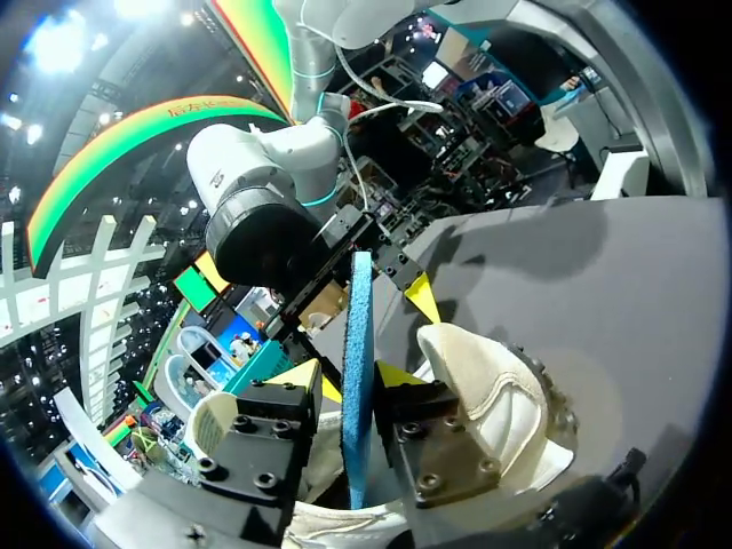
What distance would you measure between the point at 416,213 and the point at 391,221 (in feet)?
0.856

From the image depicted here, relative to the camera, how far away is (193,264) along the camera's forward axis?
6184 millimetres

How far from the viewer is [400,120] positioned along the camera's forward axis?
2.092 m

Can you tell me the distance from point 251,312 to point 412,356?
661.3 centimetres

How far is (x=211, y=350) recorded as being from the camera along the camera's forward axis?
5.205 m

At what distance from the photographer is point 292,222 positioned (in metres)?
0.161

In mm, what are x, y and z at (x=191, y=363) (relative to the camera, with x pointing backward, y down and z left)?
(-4650, 2208, 4077)

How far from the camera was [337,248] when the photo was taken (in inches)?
7.04

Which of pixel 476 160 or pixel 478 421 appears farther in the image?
pixel 476 160

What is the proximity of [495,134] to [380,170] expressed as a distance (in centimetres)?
306.3

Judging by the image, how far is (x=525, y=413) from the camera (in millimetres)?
70

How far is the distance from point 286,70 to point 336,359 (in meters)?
5.588

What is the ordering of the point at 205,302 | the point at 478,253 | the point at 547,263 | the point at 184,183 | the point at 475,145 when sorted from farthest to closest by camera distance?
1. the point at 205,302
2. the point at 184,183
3. the point at 475,145
4. the point at 478,253
5. the point at 547,263

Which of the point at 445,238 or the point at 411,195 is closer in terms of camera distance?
the point at 445,238

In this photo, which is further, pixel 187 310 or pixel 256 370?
pixel 187 310

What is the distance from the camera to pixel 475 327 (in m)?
0.254

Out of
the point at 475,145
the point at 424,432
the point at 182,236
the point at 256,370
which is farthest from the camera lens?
the point at 182,236

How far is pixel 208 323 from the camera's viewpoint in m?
6.083

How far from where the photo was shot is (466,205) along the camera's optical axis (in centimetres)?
226.9

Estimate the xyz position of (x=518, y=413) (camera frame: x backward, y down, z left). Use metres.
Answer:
(-0.070, 0.057, -0.066)

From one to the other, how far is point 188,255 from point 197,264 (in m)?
0.513

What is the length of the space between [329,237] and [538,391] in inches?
6.47

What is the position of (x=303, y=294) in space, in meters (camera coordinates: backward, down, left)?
(-0.194, 0.017, 0.044)
